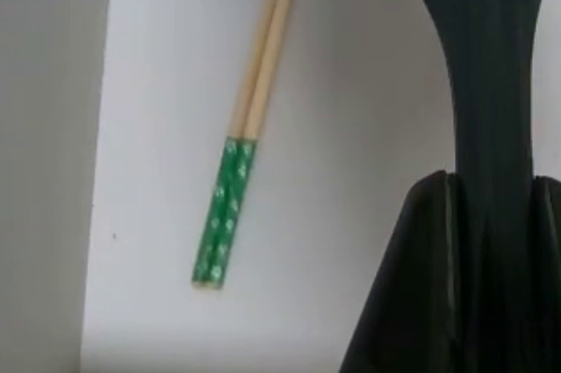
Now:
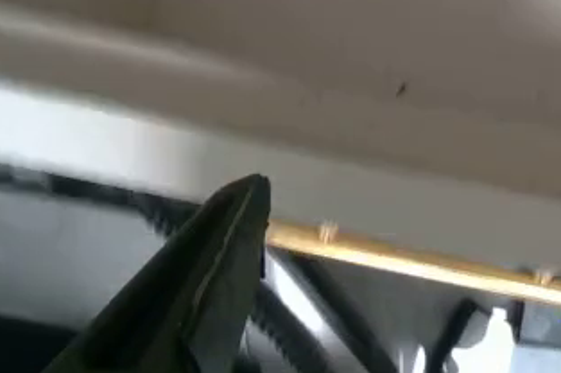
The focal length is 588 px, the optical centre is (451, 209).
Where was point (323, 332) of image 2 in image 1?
out of view
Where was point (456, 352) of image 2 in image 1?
out of view
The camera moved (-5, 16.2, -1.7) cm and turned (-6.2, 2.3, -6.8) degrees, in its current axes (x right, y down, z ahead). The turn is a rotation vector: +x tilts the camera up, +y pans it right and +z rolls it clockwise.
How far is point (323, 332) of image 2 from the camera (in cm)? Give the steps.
Same point in image 1: out of view, so can't triangulate
Depth ≈ 46.7 cm
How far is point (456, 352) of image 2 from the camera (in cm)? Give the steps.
Same point in image 1: out of view, so can't triangulate
Depth ≈ 73.2 cm
